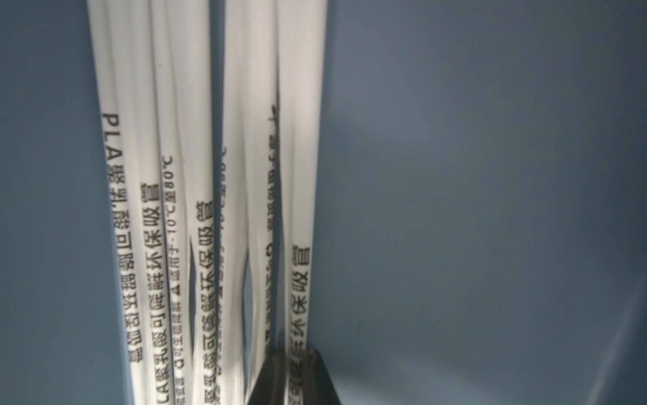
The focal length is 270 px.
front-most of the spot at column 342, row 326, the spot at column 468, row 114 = the spot at column 468, row 114
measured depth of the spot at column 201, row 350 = 0.11 metres
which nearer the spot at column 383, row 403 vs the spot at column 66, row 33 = the spot at column 66, row 33
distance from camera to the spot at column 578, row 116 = 0.08 metres
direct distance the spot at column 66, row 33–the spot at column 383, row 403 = 0.16 metres
